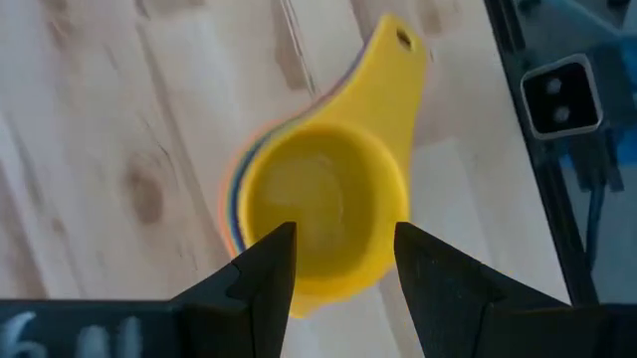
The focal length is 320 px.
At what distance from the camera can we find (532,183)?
0.227 m

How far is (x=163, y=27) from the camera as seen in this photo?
19.0 centimetres

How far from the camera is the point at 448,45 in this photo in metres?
0.219

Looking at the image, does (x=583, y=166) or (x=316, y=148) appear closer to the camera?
(x=316, y=148)

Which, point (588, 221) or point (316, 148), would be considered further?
point (588, 221)

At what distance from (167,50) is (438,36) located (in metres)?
0.174

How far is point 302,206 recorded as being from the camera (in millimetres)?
147

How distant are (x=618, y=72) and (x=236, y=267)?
0.225 meters

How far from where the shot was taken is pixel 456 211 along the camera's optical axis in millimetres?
218

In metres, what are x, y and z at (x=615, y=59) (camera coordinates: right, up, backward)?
(0.162, 0.068, -0.176)

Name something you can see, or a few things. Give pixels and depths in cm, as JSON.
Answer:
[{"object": "yellow cup", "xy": [318, 203], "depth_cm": 14.9}]

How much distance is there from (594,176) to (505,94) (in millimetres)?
77

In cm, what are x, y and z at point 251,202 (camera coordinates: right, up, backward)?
(-2.9, -0.9, -13.7)

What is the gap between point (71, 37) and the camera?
182mm

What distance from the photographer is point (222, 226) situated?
19.3 centimetres

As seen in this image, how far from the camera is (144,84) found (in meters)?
0.188

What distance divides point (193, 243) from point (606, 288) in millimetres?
293

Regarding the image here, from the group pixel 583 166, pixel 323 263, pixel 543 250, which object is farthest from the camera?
pixel 543 250
